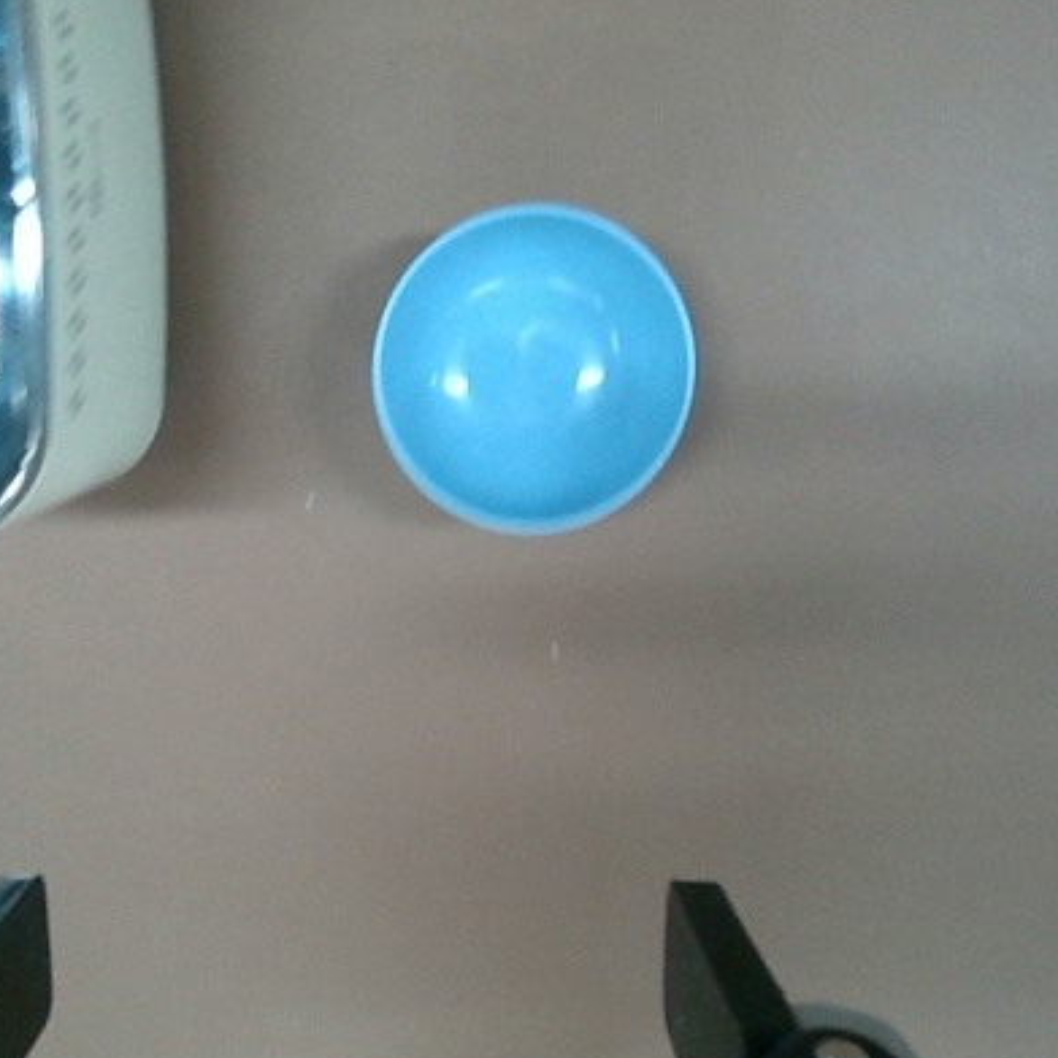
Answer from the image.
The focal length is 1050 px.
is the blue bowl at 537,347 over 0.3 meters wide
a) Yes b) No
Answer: b) No
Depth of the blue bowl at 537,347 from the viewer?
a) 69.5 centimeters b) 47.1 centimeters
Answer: b) 47.1 centimeters
